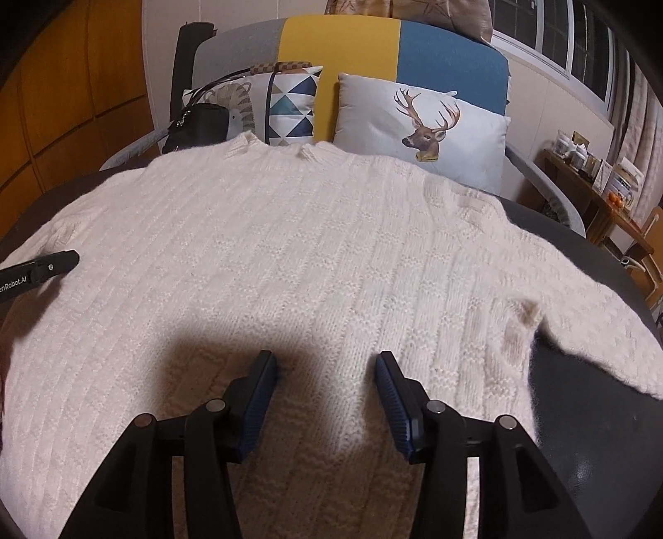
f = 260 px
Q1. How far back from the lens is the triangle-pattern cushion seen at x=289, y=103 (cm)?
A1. ~55.4 cm.

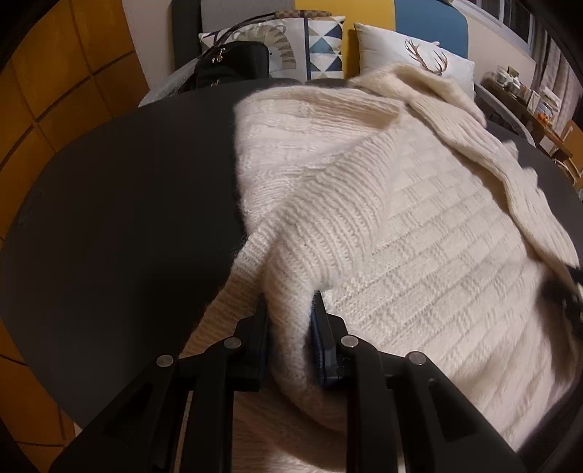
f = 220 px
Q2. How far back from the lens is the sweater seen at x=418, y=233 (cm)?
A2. ~14.0 cm.

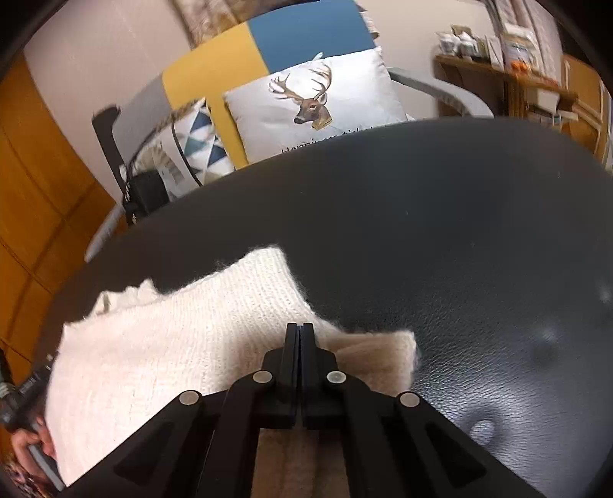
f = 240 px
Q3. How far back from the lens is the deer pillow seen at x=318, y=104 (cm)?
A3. ~53.5 cm.

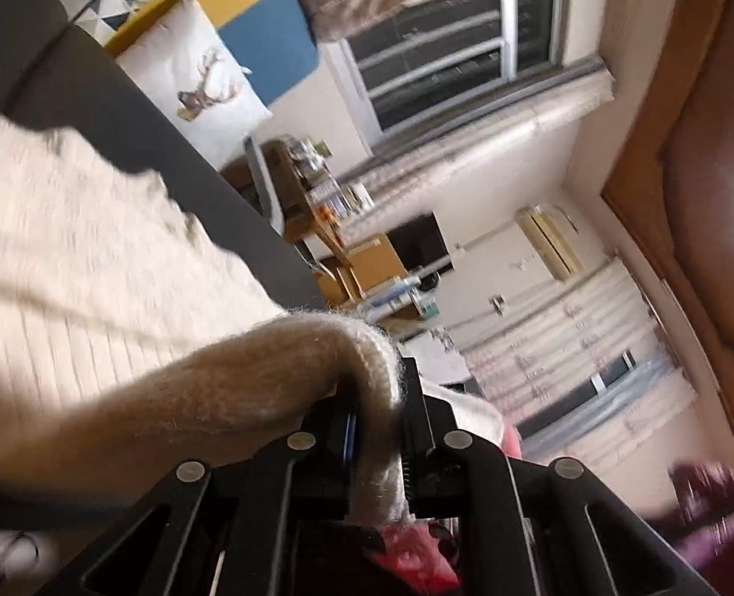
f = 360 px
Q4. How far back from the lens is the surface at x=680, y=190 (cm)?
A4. ~178.8 cm.

